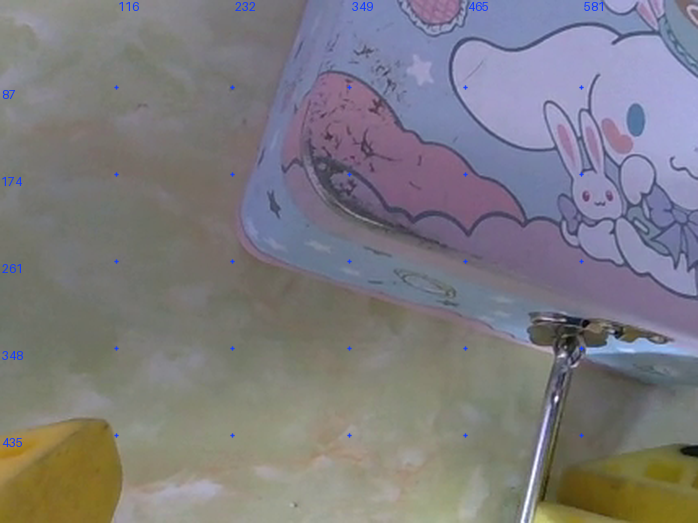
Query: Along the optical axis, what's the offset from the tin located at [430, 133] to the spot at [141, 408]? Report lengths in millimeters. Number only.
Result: 48
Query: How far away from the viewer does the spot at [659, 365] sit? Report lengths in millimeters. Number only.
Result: 181
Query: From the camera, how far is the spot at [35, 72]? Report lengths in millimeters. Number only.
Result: 167
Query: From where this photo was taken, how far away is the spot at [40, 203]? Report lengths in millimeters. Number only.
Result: 164
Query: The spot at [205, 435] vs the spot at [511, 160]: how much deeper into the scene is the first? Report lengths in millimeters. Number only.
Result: 46
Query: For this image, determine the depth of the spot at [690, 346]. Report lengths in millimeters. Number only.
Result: 140
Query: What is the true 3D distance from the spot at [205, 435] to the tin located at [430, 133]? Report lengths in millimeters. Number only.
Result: 100
